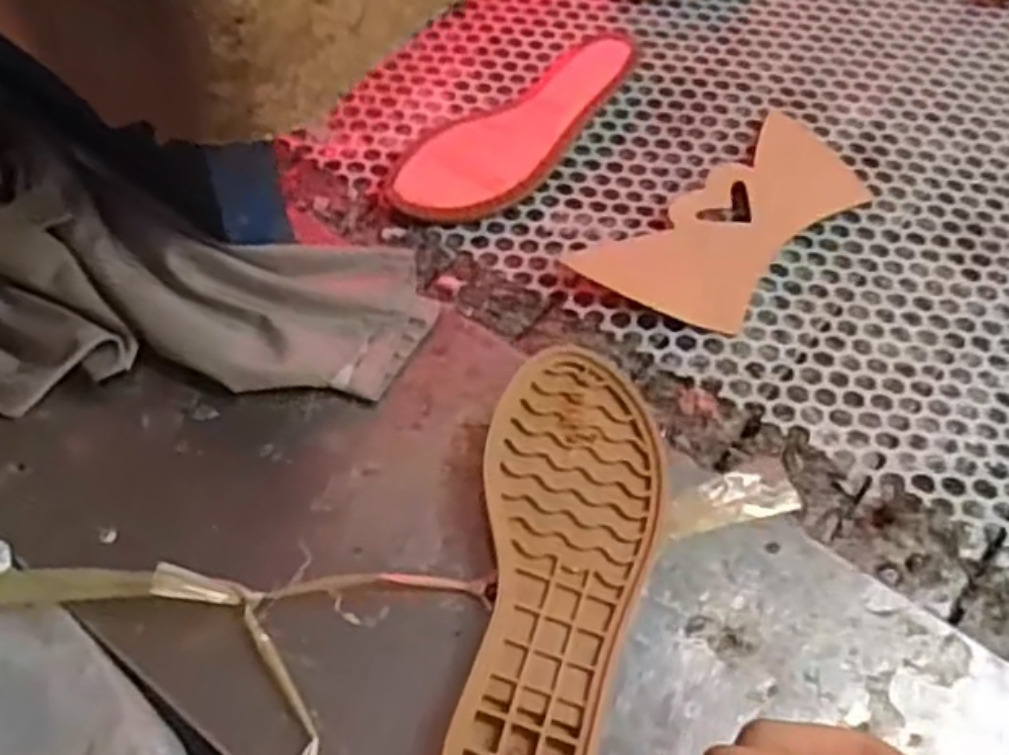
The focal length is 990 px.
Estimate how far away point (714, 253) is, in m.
0.598
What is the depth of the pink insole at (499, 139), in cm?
64.6
